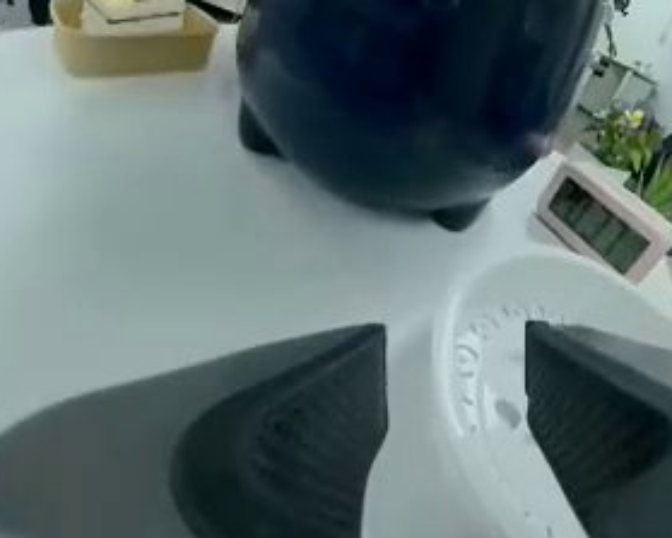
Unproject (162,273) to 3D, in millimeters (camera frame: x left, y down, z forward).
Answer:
(95, 6, 210)

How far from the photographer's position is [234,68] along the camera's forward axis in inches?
15.29

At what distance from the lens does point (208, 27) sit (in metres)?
0.355

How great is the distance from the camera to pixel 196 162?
0.274 meters

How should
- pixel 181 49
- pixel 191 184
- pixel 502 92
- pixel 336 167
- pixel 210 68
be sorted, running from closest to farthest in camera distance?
pixel 502 92 → pixel 336 167 → pixel 191 184 → pixel 181 49 → pixel 210 68

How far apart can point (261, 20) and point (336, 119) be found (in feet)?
0.279

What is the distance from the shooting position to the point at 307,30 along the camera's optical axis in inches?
7.02

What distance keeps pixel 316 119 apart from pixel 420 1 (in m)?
0.092

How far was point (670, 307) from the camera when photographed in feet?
0.919

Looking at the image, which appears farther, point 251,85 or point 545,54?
point 251,85

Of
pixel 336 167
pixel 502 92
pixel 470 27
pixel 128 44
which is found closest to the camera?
pixel 470 27

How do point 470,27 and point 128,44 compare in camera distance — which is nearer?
point 470,27

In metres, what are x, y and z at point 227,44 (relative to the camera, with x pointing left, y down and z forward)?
(0.159, -0.277, 0.429)

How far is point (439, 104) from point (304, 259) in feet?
0.419

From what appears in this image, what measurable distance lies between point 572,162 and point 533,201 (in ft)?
0.255

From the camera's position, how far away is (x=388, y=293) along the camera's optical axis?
0.240 meters

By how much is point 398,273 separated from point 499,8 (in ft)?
0.590

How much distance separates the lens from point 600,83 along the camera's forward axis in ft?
10.121

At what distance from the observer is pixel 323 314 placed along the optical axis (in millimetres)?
220

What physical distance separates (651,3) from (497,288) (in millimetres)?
5298

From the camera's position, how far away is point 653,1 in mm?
2440

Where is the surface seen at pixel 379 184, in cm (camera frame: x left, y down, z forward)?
(-2.6, -5.3, 23.1)

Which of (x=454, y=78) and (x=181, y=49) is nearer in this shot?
(x=454, y=78)
